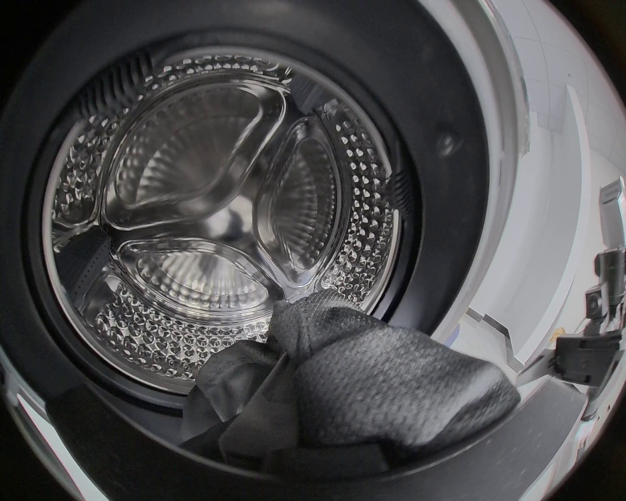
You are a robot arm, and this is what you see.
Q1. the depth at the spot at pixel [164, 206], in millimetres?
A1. approximately 221 mm

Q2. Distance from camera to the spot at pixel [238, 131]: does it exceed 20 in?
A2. nope

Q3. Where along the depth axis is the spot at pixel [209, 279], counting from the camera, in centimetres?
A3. approximately 30.2 cm

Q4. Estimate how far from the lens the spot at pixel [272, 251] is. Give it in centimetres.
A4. approximately 34.9 cm

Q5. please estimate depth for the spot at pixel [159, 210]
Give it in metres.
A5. approximately 0.219 m

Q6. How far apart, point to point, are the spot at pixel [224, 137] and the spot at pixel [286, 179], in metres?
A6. approximately 0.133 m

